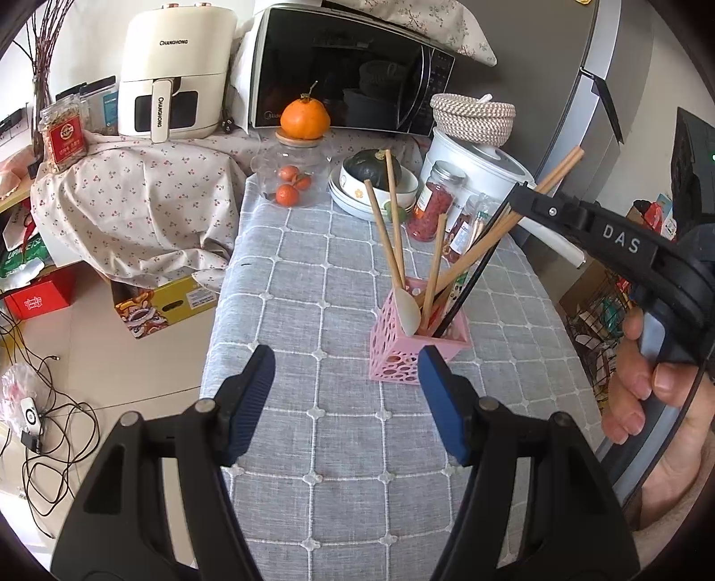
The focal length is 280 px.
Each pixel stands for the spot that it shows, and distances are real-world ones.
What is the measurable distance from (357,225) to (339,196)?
59 mm

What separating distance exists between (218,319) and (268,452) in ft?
0.578

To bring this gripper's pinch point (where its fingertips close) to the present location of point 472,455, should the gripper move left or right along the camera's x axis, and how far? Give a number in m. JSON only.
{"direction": "right", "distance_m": 0.037}

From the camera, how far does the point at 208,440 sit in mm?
59

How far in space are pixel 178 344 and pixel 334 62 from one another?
27.61 inches

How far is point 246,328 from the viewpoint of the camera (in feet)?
0.990

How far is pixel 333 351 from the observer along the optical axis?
308 mm

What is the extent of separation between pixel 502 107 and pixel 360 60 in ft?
0.918

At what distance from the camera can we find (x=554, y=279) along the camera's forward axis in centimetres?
112.2

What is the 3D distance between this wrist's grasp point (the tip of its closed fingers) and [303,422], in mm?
160

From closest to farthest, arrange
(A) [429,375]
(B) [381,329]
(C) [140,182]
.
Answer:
(A) [429,375], (B) [381,329], (C) [140,182]

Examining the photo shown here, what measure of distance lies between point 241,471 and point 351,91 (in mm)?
624

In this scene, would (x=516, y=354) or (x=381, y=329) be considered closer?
(x=381, y=329)

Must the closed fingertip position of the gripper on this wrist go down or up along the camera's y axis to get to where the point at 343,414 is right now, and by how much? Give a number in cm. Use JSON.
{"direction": "down", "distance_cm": 10.2}

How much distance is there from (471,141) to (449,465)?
1.662 ft

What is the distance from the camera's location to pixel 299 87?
40.8 cm

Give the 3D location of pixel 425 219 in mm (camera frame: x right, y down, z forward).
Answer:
(140, -108, 460)

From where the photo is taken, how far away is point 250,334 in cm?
29.8

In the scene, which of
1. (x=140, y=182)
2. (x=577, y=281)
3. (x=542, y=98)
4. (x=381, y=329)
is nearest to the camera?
(x=381, y=329)

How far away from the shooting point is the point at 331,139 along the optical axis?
1.837 feet

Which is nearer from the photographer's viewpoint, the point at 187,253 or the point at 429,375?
the point at 429,375

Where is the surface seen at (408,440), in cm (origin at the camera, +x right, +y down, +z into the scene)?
(6.6, 16.7, 24.9)

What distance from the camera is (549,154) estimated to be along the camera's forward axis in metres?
0.490

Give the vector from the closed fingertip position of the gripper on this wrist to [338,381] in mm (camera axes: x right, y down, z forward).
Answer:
(-7, 74, 154)

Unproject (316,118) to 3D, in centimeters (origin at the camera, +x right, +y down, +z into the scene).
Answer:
(-4.5, -25.2, 37.1)

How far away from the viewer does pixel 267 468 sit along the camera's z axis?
20.4cm

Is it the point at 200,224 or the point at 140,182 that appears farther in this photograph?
the point at 200,224
